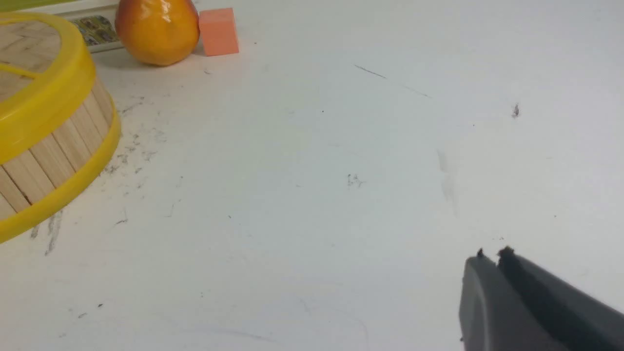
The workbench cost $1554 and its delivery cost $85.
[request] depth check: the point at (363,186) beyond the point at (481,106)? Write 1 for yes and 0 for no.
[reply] 0
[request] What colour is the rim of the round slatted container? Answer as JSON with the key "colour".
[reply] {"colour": "yellow"}
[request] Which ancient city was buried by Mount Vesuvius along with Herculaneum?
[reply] Pompeii was buried along with Herculaneum.
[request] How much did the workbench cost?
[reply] The workbench cost $1554.
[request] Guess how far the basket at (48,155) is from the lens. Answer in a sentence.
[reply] The depth of the basket at (48,155) is 0.302 metres.
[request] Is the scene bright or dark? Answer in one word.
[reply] Bright
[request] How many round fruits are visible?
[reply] There is one round fruit visible.
